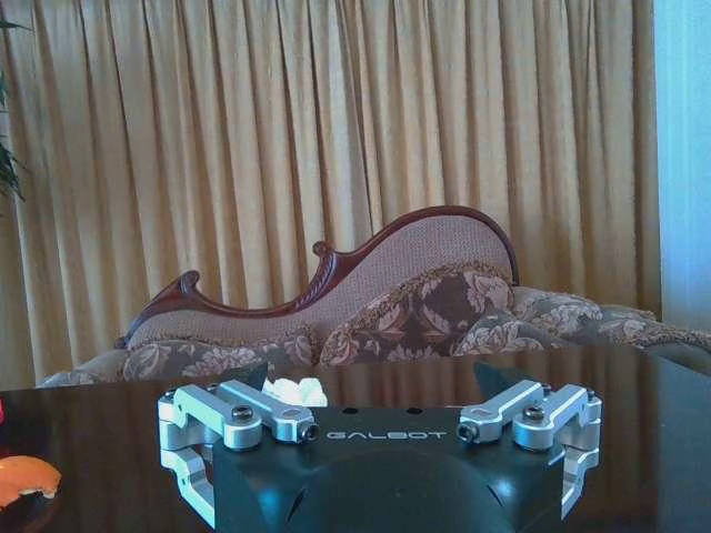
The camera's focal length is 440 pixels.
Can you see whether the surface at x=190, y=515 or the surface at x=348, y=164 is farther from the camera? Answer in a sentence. I think the surface at x=348, y=164.
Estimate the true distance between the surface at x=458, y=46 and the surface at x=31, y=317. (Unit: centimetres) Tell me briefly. ~267 centimeters
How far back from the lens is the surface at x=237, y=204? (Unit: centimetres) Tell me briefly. Depth: 230 centimeters.
